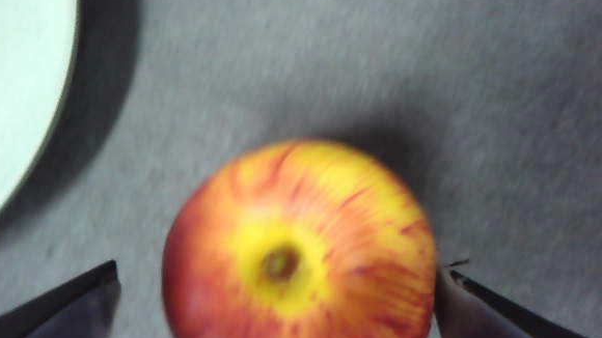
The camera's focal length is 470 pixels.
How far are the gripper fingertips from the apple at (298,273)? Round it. Approximately 3 cm
